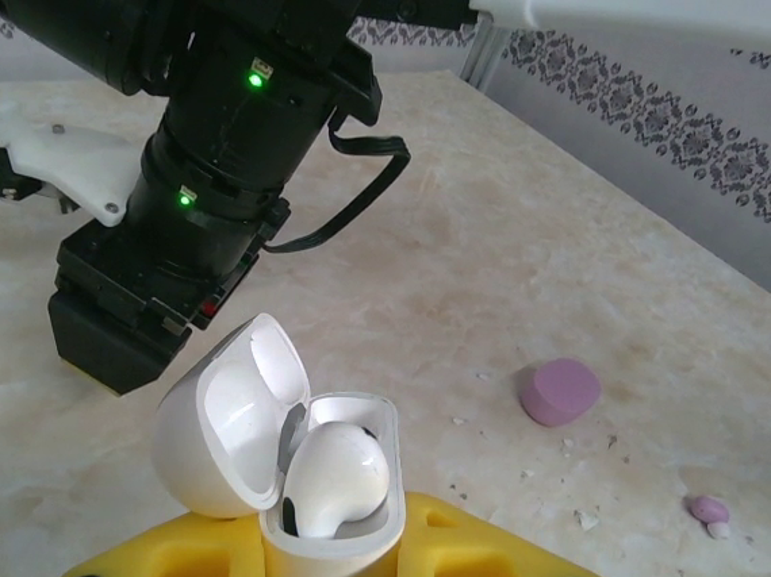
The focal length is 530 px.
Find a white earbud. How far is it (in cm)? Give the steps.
Pixel: (336, 483)
Opposite edges: (332, 536), (339, 421)
Size in the image = √((339 − 332)² + (536 − 421)²) = 115 px
True size ≈ 1.6 cm
Depth = focal length × true size / size in the image = 530 × 1.6 / 115 = 7.4 cm
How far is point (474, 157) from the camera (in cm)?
65.3
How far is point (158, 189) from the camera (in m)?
0.211
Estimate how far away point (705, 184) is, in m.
0.683
